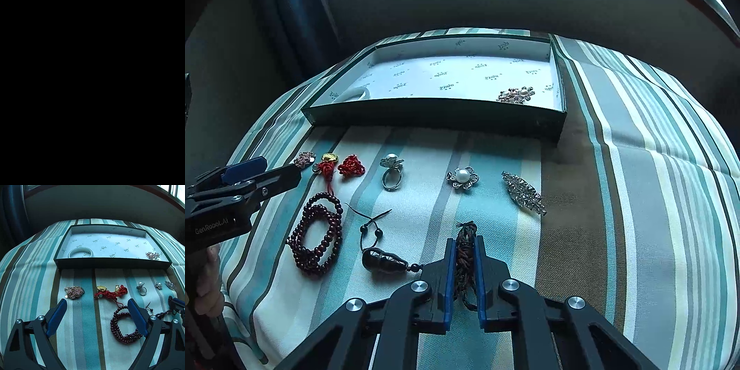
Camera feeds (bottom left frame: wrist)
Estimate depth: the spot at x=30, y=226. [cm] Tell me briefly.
The spot at x=30, y=226 is at a depth of 61.3 cm.
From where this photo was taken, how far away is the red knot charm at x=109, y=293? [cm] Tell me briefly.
The z-distance from the camera to the red knot charm at x=109, y=293 is 15.8 cm.
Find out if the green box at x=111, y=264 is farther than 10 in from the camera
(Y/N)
N
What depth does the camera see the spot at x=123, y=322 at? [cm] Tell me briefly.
In camera coordinates, the spot at x=123, y=322 has a depth of 13.5 cm.
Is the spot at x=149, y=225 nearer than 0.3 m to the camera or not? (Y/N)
N
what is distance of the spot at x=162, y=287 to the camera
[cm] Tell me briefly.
Measured from the camera, the spot at x=162, y=287 is 16.8 cm away.
